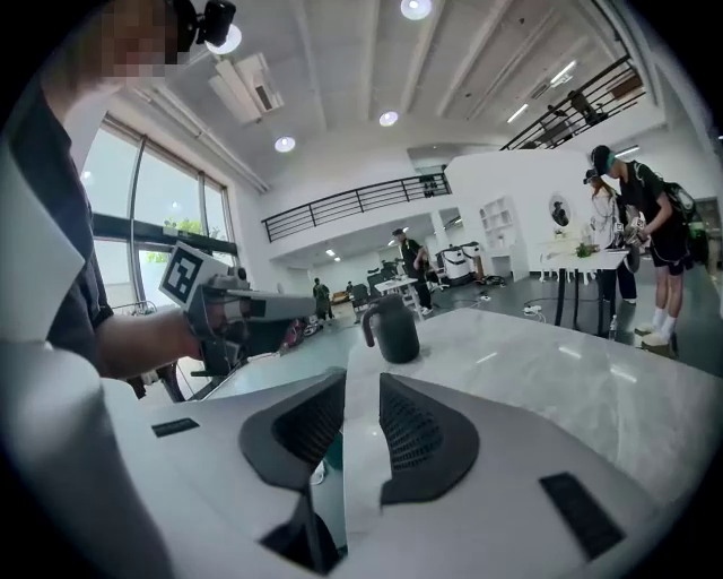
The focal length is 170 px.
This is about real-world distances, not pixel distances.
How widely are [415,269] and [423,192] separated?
3.57m

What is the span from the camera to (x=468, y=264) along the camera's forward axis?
4.14 metres

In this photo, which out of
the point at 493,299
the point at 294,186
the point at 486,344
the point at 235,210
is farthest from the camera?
the point at 294,186

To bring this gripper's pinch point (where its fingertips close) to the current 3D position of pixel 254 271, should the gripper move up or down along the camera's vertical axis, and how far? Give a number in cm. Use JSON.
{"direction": "up", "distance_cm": 50.9}

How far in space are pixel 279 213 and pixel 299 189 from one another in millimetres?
954

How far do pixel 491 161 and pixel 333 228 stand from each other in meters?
4.34

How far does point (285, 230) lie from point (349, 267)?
4.75 meters

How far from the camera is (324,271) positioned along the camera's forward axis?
29.379 ft

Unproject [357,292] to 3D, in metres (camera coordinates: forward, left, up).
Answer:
(4.425, 0.144, -0.048)

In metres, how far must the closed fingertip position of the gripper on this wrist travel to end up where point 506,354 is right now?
0.48

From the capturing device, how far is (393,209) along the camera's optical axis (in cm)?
463.4

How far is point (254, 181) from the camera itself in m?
4.00

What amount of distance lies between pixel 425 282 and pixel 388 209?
2.85 m

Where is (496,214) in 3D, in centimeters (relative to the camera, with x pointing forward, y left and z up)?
(317.2, -310.2, 177.4)

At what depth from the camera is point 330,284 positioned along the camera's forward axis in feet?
30.00

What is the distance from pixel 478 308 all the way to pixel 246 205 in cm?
580.9

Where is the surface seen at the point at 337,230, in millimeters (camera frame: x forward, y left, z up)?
(4640, 732, 1710)

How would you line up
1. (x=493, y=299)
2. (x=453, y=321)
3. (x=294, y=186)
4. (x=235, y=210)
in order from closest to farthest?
1. (x=453, y=321)
2. (x=493, y=299)
3. (x=235, y=210)
4. (x=294, y=186)

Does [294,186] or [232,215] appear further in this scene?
[294,186]

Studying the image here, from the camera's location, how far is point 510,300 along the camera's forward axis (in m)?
2.19

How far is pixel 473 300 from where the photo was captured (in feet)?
9.15

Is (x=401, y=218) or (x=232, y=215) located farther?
(x=401, y=218)

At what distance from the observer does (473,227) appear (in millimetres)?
4173

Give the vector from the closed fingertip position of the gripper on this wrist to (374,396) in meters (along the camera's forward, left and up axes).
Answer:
(0.292, -0.036, -0.221)

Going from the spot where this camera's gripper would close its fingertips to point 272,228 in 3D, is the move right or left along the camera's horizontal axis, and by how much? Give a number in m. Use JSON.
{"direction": "left", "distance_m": 2.727}

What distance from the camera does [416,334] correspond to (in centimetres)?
51.5
